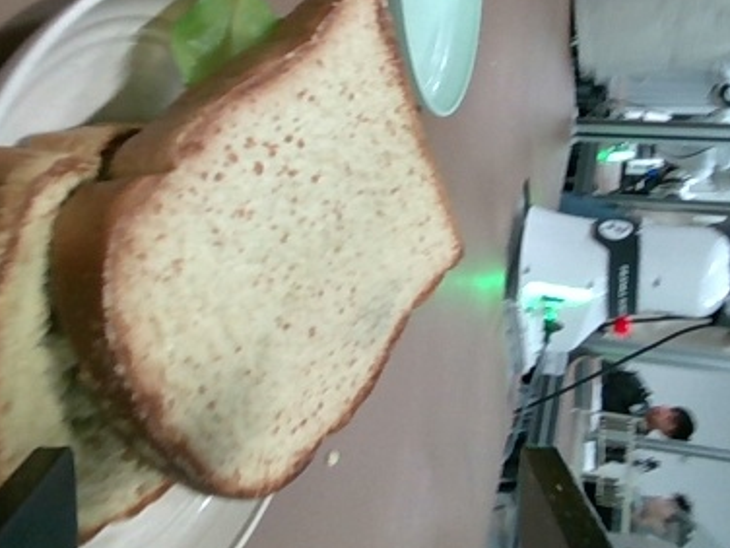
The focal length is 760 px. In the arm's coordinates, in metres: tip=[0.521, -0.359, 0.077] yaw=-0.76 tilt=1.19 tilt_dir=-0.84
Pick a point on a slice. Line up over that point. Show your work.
Slice: at (239, 276)
Where the gripper would land: (157, 432)
Gap right in the picture: about 0.031 m
Gap up in the picture: about 0.030 m
Picture right, in the arm's axes = (cos(yaw), sin(yaw)) = (cos(-0.76), sin(-0.76)) = (0.725, -0.689)
Picture up, in the arm's axes = (-sin(yaw), cos(yaw)) = (0.689, 0.725)
Move = gap right * picture right + gap up * picture up = 0.031 * (0.725, -0.689) + 0.030 * (0.689, 0.725) = (0.043, 0.000) m
Target = tip + move = (0.521, -0.359) + (0.043, 0.000) = (0.564, -0.359) m
Distance to move = sqrt(0.043^2 + 0.000^2) = 0.043 m
Lined up to begin with (within 0.02 m)? 0.043 >= 0.02, so no
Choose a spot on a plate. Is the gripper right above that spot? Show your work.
Plate: at (98, 63)
Where the gripper would land: (157, 432)
Gap right in the picture: about 0.037 m, ignoring height (the point only appears left of the landing spot because of the viewpoint)
Gap up in the picture: about 0.086 m
Picture right, in the arm's axes = (cos(yaw), sin(yaw)) = (cos(-0.76), sin(-0.76)) = (0.725, -0.689)
Picture up, in the arm's axes = (-sin(yaw), cos(yaw)) = (0.689, 0.725)
Move = gap right * picture right + gap up * picture up = 0.037 * (0.725, -0.689) + 0.086 * (0.689, 0.725) = (0.086, 0.037) m
Target = tip + move = (0.521, -0.359) + (0.086, 0.037) = (0.607, -0.322) m
Distance to move = sqrt(0.086^2 + 0.037^2) = 0.094 m
Lined up (within 0.02 m)? 0.094 >= 0.02, so no
